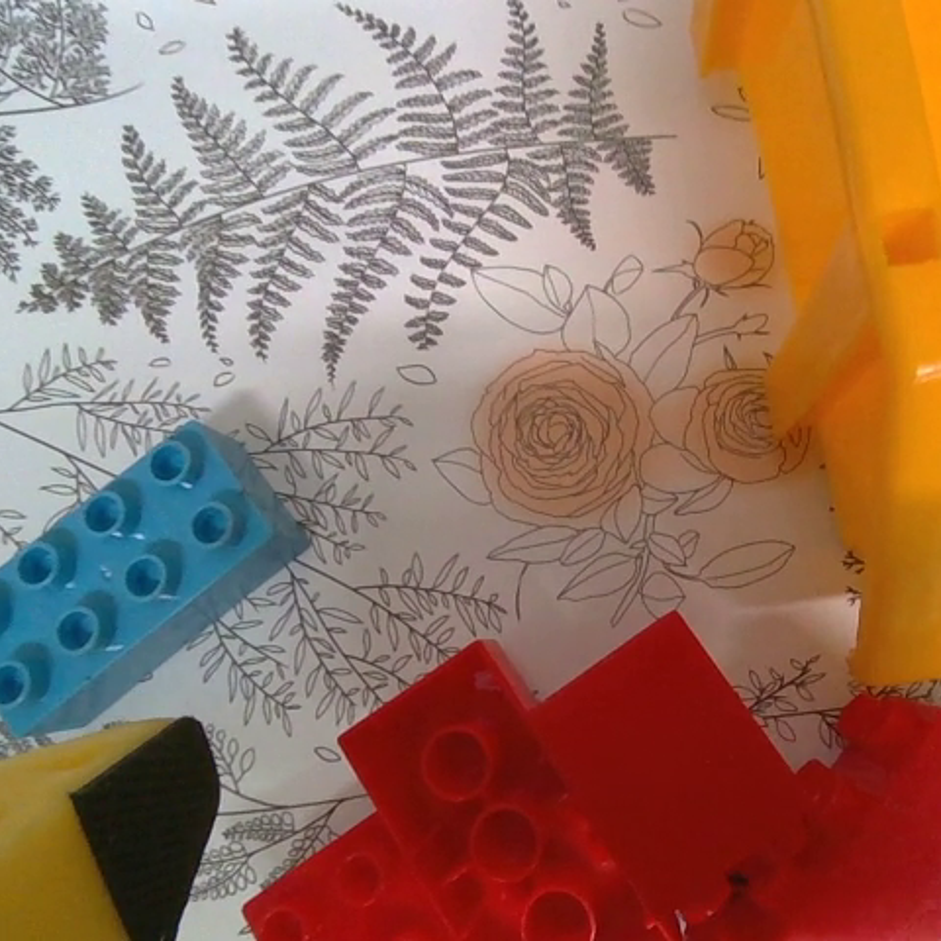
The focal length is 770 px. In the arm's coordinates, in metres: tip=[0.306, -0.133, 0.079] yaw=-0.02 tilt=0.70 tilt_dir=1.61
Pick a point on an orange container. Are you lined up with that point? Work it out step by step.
Orange container: at (914, 373)
Spot straight below the gripper: (591, 728)
Error right in the image ≈ 0.041 m
Error up in the image ≈ 0.044 m
Image right, in the arm's axes = (cos(yaw), sin(yaw)) = (cos(-0.02), sin(-0.02)) = (1.000, -0.020)
Image up, in the arm's axes = (-sin(yaw), cos(yaw)) = (0.020, 1.000)
Move = error right * image right + error up * image up = 0.041 * (1.000, -0.020) + 0.044 * (0.020, 1.000) = (0.042, 0.043) m
Target = tip + move = (0.306, -0.133) + (0.042, 0.043) = (0.348, -0.090) m
Length of the move = sqrt(0.042^2 + 0.043^2) = 0.060 m
Lined up (within 0.02 m)? 0.060 >= 0.02, so no
